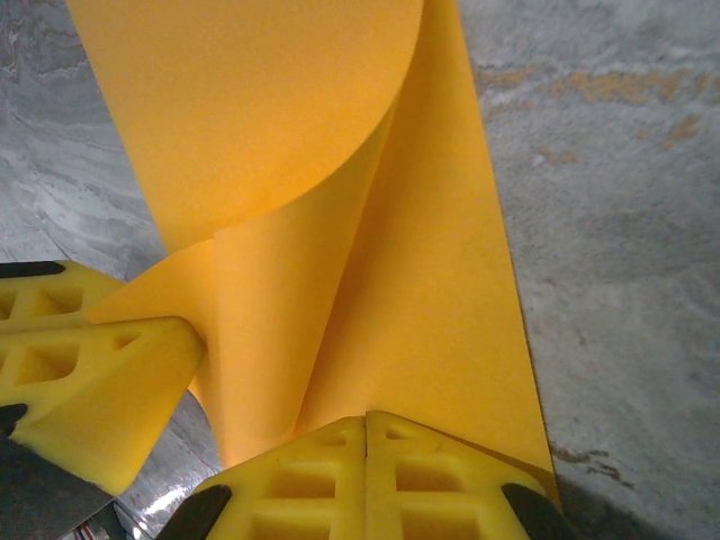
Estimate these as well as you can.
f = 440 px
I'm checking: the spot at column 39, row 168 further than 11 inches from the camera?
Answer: no
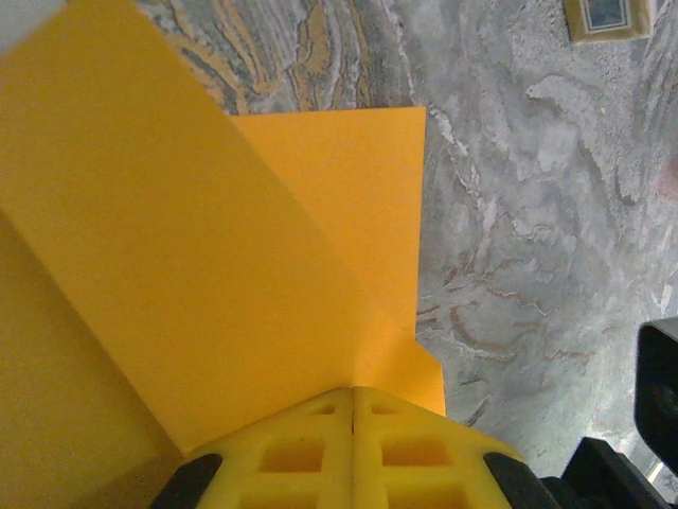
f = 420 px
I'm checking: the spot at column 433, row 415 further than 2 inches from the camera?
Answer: yes
